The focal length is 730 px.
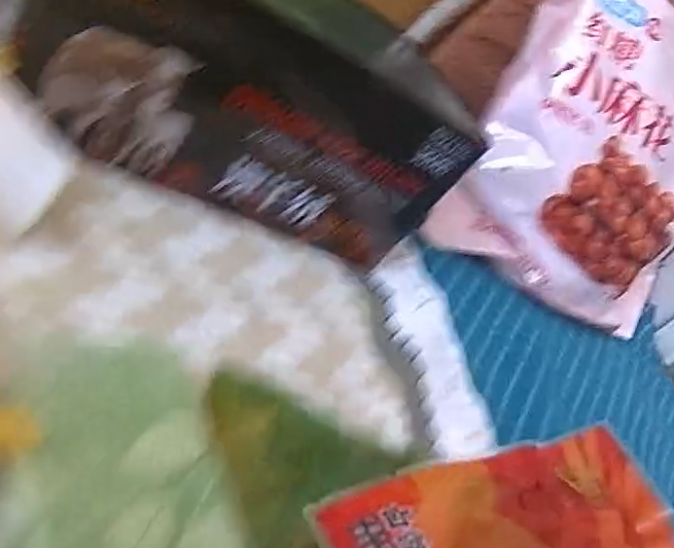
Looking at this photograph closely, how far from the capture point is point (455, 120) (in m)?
0.298

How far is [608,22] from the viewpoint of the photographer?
15.71 inches

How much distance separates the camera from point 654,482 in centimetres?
39.3

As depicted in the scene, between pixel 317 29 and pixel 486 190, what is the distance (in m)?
0.193

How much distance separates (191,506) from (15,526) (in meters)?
0.043

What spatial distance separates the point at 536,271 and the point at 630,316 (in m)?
0.131

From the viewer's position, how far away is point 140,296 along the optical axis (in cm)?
22.5

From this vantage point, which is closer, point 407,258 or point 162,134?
point 162,134

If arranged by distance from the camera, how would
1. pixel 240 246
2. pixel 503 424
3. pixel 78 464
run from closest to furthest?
pixel 78 464
pixel 240 246
pixel 503 424

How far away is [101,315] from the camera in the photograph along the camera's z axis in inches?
8.21

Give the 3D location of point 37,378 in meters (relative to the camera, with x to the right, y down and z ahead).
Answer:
(-0.068, 0.021, 0.154)

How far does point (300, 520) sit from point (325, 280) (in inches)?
5.12

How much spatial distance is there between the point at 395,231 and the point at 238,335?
0.112 m

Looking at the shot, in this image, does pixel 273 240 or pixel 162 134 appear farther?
pixel 273 240

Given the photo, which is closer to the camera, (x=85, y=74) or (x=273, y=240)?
(x=85, y=74)

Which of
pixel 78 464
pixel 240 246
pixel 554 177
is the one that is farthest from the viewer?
pixel 554 177

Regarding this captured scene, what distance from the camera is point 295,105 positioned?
268 millimetres

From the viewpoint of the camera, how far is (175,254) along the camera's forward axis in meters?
0.252

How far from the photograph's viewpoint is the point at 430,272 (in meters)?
0.377

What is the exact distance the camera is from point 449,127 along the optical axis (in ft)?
0.971

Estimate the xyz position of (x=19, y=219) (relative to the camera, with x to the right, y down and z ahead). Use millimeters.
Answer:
(-93, -19, 198)

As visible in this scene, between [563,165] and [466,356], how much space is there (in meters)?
0.144

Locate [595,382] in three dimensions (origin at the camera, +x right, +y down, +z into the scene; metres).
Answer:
(0.160, 0.065, 0.425)
